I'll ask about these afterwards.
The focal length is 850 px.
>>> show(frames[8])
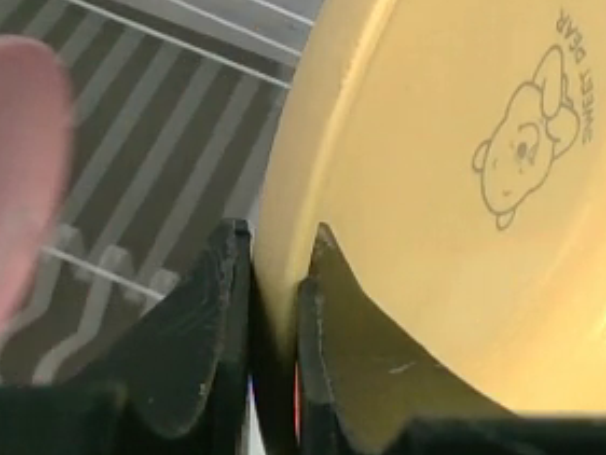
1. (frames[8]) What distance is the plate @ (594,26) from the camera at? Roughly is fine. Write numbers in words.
One hundred eighty-seven millimetres.
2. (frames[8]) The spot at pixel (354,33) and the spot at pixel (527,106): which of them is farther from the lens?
The spot at pixel (527,106).
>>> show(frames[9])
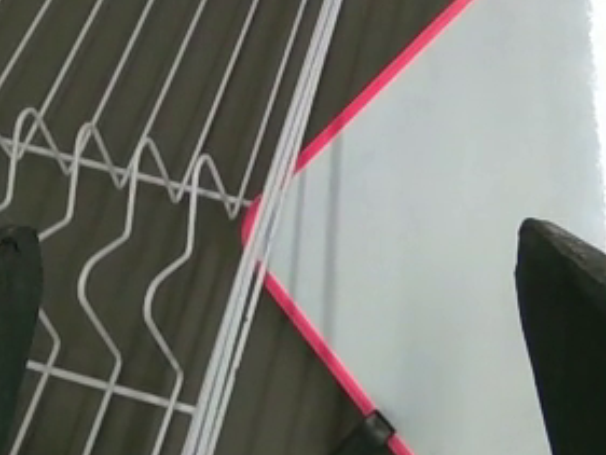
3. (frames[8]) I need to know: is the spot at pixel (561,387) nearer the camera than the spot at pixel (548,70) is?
Nope.
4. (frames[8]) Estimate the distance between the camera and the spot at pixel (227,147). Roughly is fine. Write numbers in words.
Five hundred seventy-three millimetres.
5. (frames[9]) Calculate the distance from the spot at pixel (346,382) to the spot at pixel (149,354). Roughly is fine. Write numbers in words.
Ninety-six millimetres.
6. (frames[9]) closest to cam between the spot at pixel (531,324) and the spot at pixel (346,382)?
The spot at pixel (531,324).
